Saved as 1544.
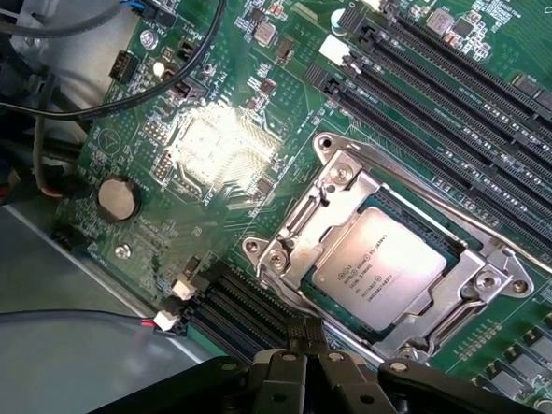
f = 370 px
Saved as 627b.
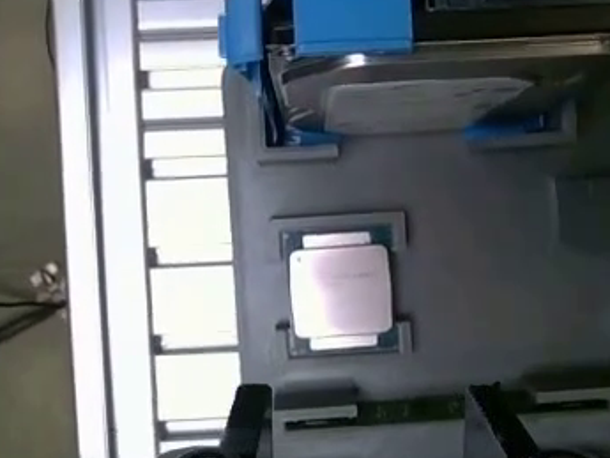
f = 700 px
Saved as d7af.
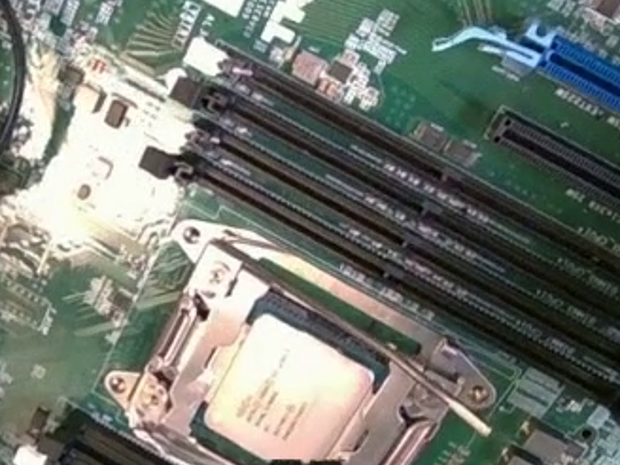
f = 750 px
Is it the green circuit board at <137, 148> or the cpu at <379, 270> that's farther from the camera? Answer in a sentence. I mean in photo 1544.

As for the green circuit board at <137, 148> and the cpu at <379, 270>, the farther away is the green circuit board.

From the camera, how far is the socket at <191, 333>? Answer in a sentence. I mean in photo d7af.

The distance between the camera and the socket at <191, 333> comes out to 8.5 inches.

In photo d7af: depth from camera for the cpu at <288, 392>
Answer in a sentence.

The range from the camera to the cpu at <288, 392> is 8.4 inches.

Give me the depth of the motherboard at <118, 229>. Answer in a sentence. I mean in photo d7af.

The motherboard at <118, 229> lies at roughly 8.5 inches from the camera.

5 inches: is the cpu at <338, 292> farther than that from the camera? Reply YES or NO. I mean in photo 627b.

YES

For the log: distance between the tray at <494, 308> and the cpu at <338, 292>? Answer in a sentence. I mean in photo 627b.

Taking depth into account, the tray at <494, 308> and the cpu at <338, 292> are 2.8 inches apart.

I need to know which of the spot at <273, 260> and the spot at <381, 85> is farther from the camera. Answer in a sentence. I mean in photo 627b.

For the spot at <273, 260> versus the spot at <381, 85>, the deeper object is the spot at <273, 260>.

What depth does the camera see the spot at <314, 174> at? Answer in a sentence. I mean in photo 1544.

The spot at <314, 174> sits 6.0 inches from the camera.

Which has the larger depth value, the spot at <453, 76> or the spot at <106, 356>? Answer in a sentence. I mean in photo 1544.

Of the spot at <453, 76> and the spot at <106, 356>, the camera is farther from the spot at <106, 356>.

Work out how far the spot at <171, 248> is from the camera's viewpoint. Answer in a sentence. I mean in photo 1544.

The spot at <171, 248> sits 7.0 inches from the camera.

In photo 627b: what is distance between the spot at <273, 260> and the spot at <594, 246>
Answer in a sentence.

Measured point to point, the spot at <273, 260> and the spot at <594, 246> are 5.1 inches apart.

